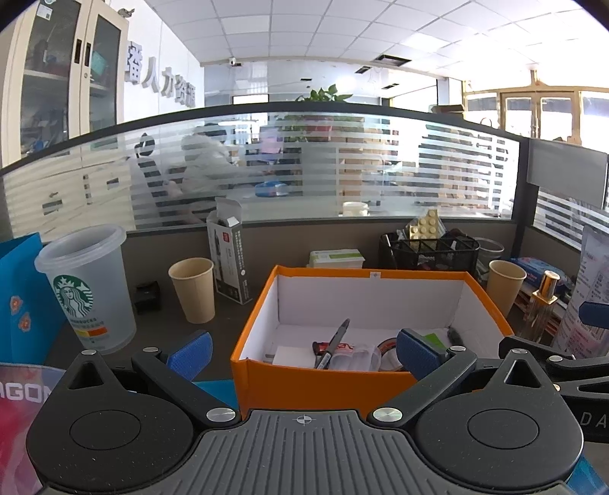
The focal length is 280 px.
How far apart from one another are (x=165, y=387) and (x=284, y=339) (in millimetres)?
349

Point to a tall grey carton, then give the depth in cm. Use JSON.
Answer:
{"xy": [228, 255], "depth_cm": 46.2}

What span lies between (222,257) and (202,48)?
13.831 ft

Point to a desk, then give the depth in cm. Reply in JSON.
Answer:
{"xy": [225, 328], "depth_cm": 43.6}

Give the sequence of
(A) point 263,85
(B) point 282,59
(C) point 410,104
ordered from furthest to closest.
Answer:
1. (C) point 410,104
2. (A) point 263,85
3. (B) point 282,59

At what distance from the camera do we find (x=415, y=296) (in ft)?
1.281

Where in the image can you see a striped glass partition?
[381,168]

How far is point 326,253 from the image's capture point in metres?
0.531

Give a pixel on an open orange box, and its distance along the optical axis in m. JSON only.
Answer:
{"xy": [263, 308], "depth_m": 0.339}

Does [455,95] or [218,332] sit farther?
[455,95]

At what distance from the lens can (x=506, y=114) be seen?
3.365m

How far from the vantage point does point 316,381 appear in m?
0.220

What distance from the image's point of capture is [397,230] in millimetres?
537

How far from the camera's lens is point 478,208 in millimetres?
556

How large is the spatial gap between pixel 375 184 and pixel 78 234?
546 mm

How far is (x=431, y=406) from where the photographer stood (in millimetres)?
60

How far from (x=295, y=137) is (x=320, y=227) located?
173mm

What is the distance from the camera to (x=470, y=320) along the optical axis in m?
0.346

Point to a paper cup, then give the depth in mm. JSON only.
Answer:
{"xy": [193, 289], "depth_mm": 411}

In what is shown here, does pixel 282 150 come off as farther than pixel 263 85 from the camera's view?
No

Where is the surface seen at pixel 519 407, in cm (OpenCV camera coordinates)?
(5.5, 3.7, 5.0)

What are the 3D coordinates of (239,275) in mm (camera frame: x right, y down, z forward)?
(-113, 21, 474)
